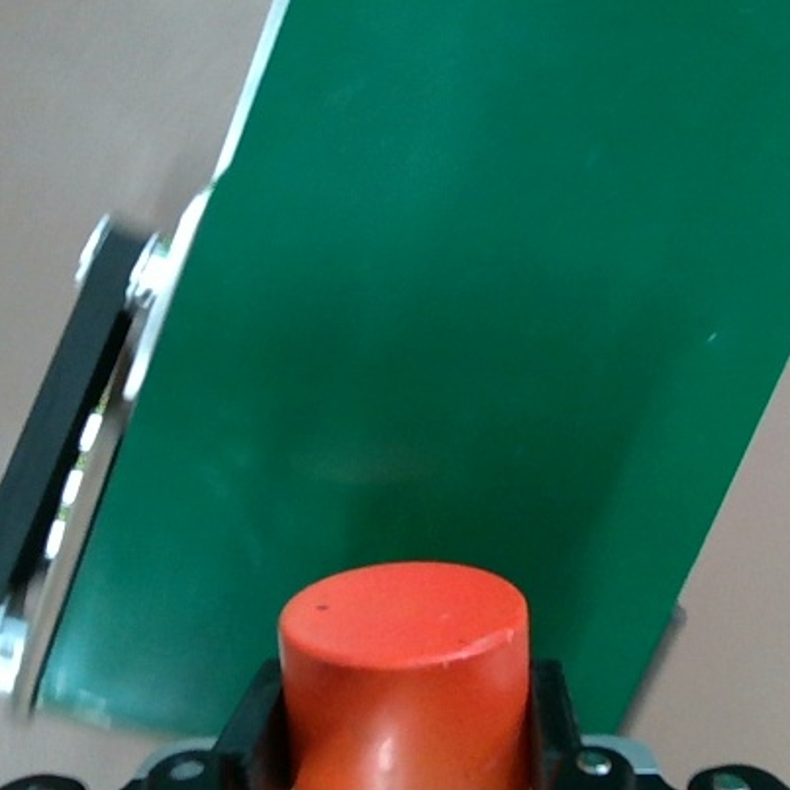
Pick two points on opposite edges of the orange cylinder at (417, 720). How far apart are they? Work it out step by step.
True span ≈ 4.4 cm
Opposite edges: (289, 732), (533, 710)
Span in the image = sqrt((533 - 289)^2 + (732 - 710)^2) = 245 px
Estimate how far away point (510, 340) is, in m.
0.18
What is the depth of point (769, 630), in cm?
29.9
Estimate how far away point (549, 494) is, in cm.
19.3
